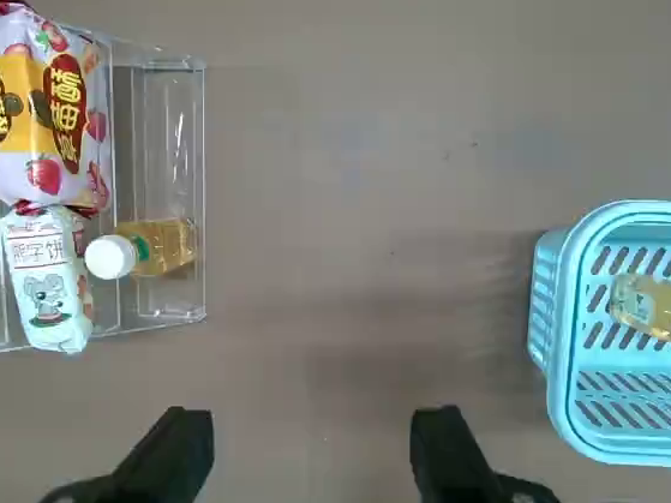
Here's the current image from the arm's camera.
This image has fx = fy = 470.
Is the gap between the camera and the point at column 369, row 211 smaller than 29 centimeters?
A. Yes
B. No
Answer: B
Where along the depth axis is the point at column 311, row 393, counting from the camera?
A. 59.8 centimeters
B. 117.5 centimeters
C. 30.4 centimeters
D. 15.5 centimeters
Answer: A
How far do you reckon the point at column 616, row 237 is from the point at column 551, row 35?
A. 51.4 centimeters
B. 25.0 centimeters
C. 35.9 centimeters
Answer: B
